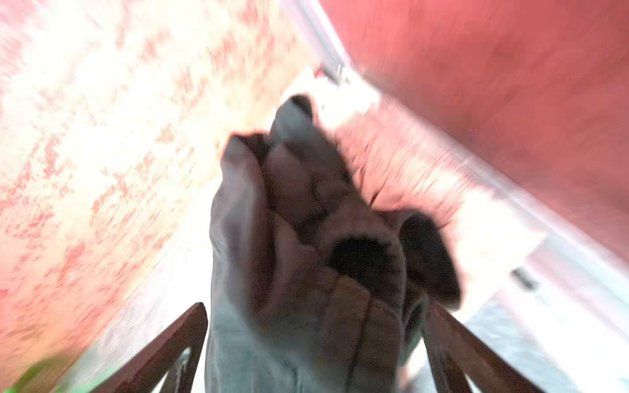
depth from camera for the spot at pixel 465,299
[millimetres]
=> approx. 161 millimetres
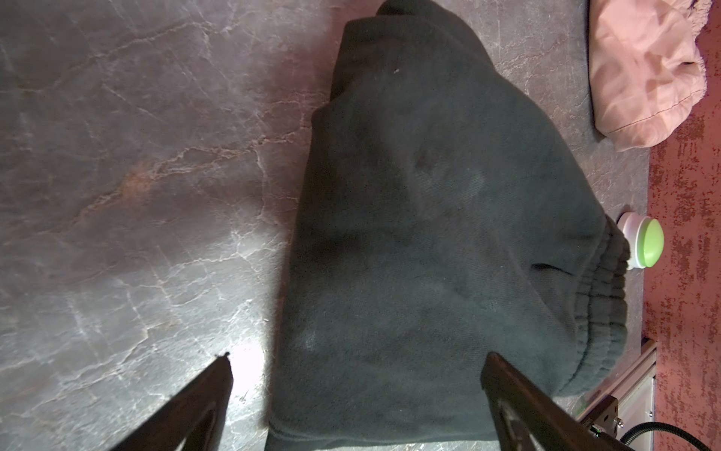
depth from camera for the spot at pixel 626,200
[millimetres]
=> approx. 416 millimetres
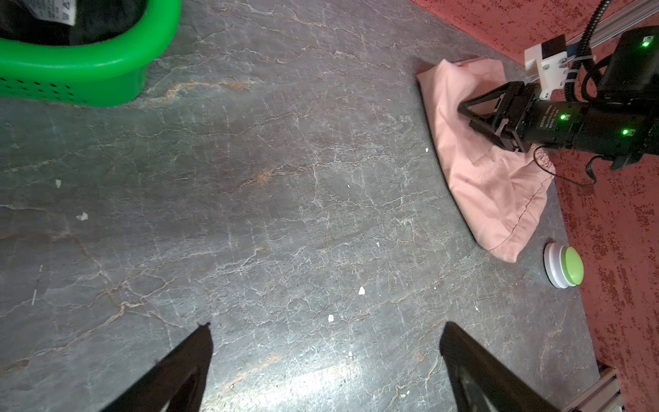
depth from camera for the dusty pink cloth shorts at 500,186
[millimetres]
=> approx. 405 millimetres
